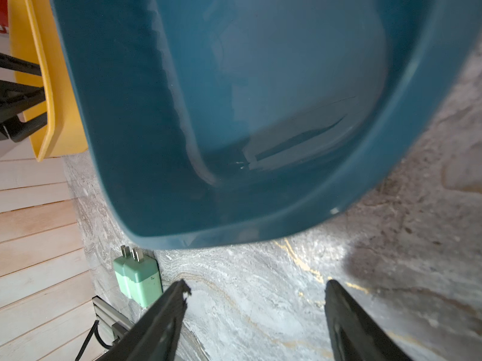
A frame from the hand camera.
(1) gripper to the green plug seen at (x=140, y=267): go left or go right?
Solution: left
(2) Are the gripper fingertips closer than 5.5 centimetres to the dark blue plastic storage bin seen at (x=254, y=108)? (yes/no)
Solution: no
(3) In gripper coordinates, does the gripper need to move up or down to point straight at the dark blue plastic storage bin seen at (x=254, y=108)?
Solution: up
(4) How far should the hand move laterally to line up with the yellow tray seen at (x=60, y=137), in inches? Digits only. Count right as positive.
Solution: -8.7
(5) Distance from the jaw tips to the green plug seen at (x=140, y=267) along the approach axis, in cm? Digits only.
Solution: 10.7
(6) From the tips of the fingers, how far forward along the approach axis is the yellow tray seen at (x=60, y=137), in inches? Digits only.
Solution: 6.1
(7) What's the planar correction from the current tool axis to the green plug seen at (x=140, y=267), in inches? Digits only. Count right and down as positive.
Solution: [-5.5, 4.3]
